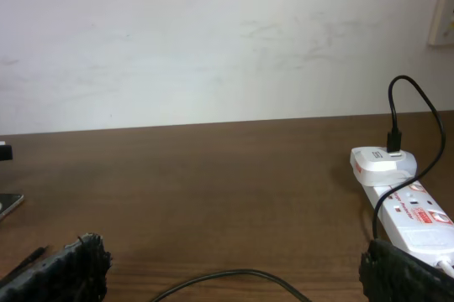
> Align with the strip at x=412, y=217: left or right?
right
> Report the distance the strip at x=412, y=217 lies ahead of the fingertips along the gripper's heading. (in mm)
169
